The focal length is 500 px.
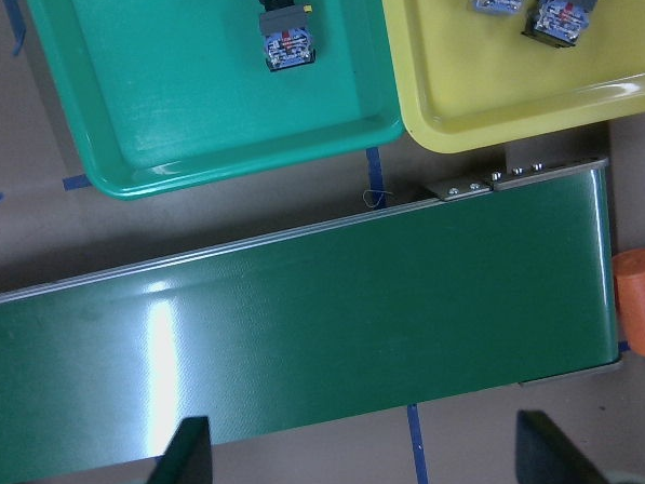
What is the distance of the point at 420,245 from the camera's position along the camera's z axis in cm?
35.0

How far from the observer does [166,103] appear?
1.268ft

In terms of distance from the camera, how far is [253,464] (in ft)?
1.574

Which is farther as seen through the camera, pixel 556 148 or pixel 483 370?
pixel 556 148

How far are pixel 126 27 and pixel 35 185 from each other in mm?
147

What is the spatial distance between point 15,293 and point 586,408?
496 mm

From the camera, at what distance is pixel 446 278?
35.6 cm

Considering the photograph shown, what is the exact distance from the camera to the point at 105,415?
15.07 inches

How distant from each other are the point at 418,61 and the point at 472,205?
11.7 cm

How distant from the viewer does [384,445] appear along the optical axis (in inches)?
18.73

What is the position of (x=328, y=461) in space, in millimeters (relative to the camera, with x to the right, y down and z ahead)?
(6, 211, 480)

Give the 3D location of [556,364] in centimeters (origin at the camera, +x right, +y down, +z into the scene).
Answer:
(17.5, 9.2, 37.5)

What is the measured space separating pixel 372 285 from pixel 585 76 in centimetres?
23.2

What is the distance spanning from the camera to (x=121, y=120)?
390mm

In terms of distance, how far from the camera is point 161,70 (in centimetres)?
38.0

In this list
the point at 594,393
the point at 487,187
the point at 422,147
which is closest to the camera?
the point at 487,187

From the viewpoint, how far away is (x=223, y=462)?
0.479 metres

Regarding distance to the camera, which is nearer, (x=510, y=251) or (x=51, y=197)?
(x=510, y=251)

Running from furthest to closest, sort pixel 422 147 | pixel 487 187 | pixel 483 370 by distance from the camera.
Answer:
pixel 422 147 > pixel 483 370 > pixel 487 187

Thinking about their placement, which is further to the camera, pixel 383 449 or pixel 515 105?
pixel 383 449

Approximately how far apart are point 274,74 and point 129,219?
167mm

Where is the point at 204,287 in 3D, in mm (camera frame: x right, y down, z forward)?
(-84, 33, 357)

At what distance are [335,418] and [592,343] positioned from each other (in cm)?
20.0
